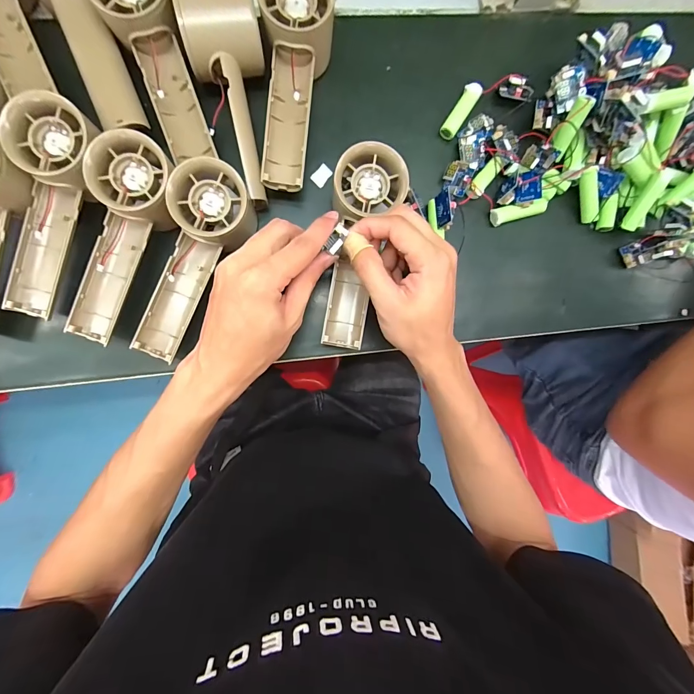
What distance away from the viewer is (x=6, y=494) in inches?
40.08

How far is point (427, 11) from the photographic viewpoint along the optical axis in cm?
30.9

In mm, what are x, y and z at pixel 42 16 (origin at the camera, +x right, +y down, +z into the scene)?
(-254, -275, 278)

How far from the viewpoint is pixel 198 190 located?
25.1 centimetres

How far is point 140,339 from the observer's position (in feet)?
0.882

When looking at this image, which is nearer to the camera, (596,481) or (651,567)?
(596,481)

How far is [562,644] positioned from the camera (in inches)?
8.30

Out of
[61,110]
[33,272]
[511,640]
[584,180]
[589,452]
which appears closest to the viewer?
[511,640]

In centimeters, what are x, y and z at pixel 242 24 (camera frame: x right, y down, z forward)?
(-7.6, -23.6, 24.4)

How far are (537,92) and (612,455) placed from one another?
1.586 feet

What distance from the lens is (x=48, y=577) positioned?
0.253 meters

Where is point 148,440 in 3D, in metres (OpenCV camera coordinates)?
(-0.146, 0.069, 0.245)

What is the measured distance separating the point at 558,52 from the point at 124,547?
572mm

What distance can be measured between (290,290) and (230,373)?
0.235 ft

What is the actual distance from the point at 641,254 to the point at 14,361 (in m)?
0.584

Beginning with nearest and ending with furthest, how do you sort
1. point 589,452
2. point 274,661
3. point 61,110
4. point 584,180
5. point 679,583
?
1. point 274,661
2. point 61,110
3. point 584,180
4. point 589,452
5. point 679,583

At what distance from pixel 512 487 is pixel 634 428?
0.439 feet

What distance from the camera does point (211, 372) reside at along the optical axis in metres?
0.231

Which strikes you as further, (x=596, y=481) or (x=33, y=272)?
(x=596, y=481)

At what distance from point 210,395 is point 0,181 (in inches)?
8.30

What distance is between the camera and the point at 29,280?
0.864 feet

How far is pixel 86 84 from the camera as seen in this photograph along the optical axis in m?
0.253

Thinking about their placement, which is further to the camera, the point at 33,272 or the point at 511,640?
the point at 33,272
